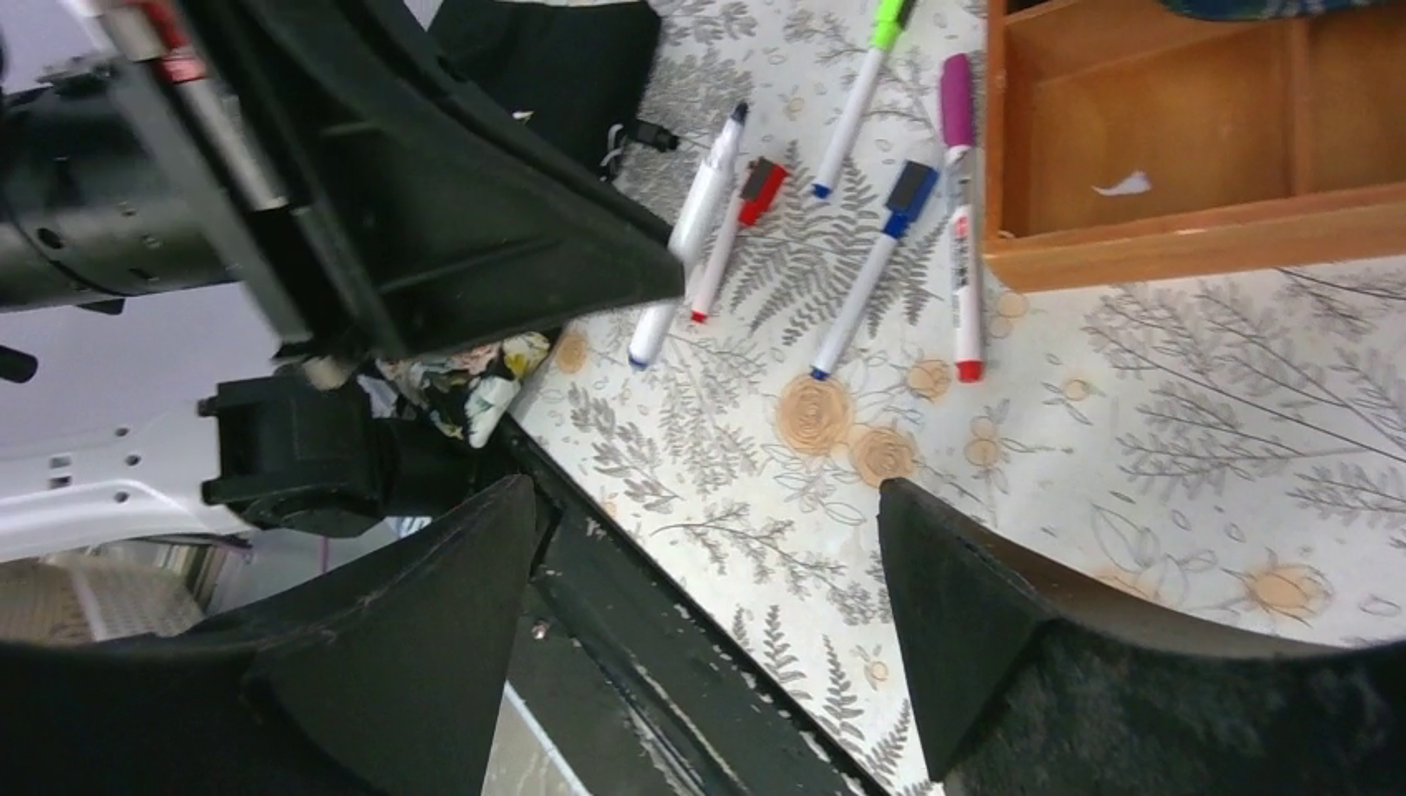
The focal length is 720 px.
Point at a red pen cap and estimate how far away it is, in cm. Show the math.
Pixel: (763, 181)
Edge pixels: (744, 224), (772, 163)
Apparent size = √((772 - 744)² + (224 - 163)²) = 67 px
Physical size ≈ 3.3 cm
Depth = focal length · physical size / apparent size = 720 · 3.3 / 67 = 35.5 cm
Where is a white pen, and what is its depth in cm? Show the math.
Pixel: (916, 183)
Edge pixels: (822, 378), (926, 161)
Apparent size = √((926 - 822)² + (378 - 161)²) = 241 px
Physical size ≈ 10.3 cm
Depth = focal length · physical size / apparent size = 720 · 10.3 / 241 = 30.8 cm
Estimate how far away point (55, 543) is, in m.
0.344
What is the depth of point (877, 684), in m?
0.304
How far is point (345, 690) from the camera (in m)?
0.073
